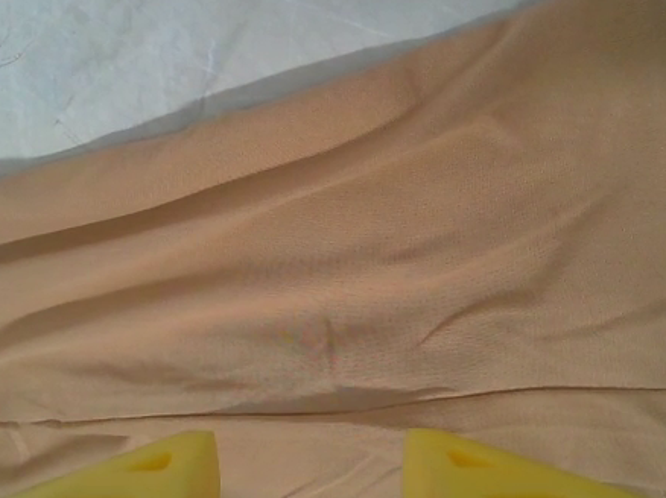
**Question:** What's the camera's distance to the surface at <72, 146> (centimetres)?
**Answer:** 19.2 cm.

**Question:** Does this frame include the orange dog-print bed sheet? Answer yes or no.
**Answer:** No.

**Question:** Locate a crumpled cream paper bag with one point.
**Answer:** I can't spot any crumpled cream paper bag.

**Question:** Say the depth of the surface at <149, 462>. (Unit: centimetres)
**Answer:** 7.9 cm.

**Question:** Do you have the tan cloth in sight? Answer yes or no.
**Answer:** Yes.

